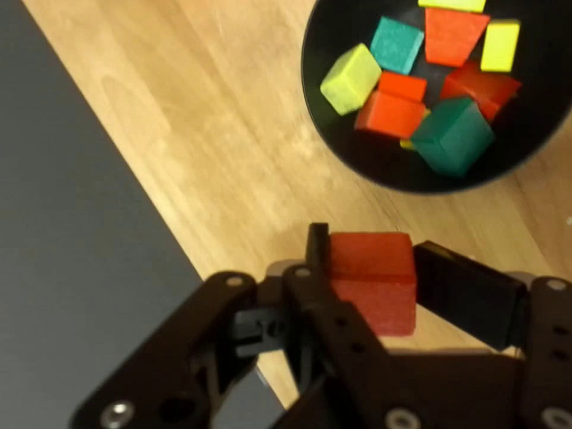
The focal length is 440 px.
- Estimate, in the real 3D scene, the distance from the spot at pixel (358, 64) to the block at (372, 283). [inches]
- 8.2 inches
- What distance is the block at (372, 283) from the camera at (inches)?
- 5.7 inches
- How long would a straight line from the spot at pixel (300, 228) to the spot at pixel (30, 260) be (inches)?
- 14.4 inches
